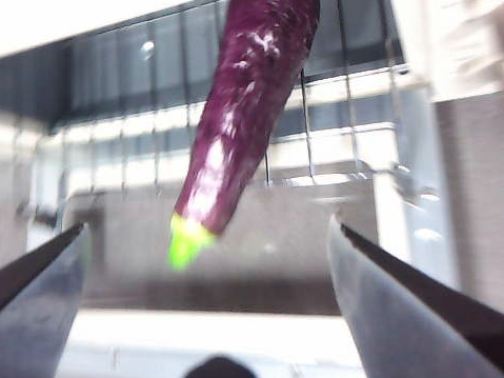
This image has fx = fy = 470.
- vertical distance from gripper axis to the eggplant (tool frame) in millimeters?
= up 8
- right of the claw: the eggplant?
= Yes.
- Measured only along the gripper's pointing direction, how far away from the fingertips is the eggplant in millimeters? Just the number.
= 98
